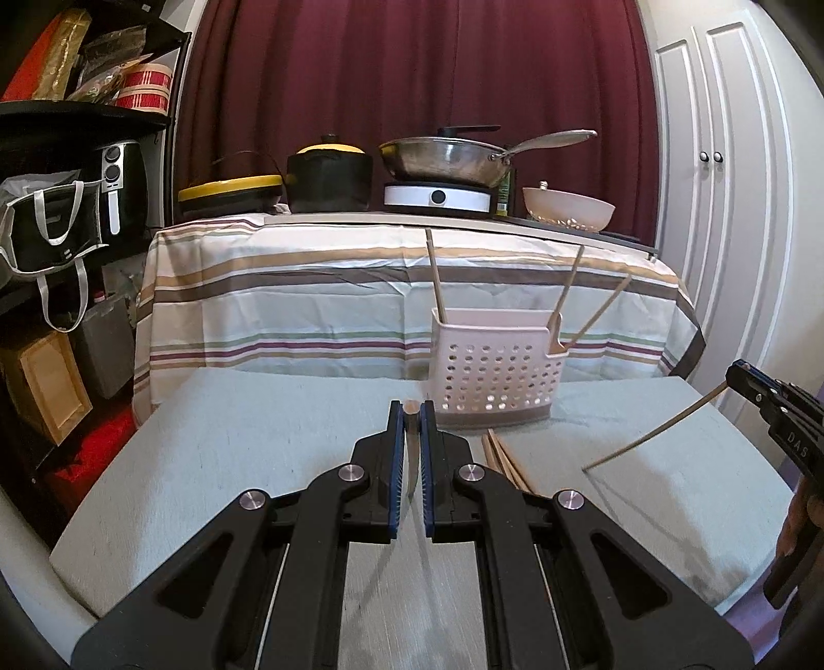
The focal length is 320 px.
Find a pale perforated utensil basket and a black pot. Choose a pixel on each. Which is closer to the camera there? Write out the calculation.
Pale perforated utensil basket: at (493, 368), depth ~ 37.9 cm
Black pot: at (330, 175), depth ~ 64.1 cm
Depths: 37.9 < 64.1
Answer: pale perforated utensil basket
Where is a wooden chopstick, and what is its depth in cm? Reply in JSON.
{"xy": [436, 273], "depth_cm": 32.3}
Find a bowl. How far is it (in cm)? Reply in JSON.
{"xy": [562, 207], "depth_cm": 59.3}
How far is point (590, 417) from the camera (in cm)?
42.7
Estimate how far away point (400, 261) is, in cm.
54.0
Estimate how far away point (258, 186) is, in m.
0.639
